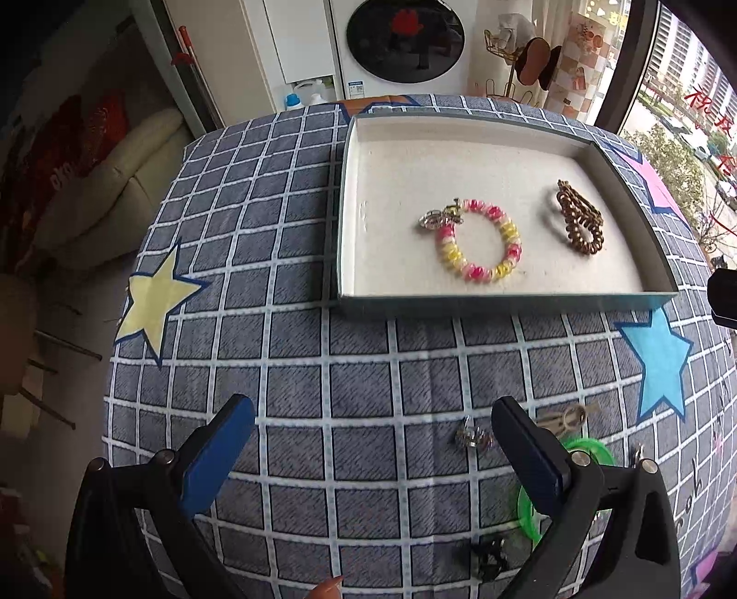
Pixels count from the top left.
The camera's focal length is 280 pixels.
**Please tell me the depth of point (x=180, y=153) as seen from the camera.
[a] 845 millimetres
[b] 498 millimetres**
[a] 845 millimetres

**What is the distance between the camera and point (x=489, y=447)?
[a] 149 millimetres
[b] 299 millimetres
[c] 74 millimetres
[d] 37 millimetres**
[a] 149 millimetres

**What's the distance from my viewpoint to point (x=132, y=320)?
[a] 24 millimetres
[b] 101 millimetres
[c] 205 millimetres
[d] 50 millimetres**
[c] 205 millimetres

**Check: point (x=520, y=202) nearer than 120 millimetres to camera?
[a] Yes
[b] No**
[b] No

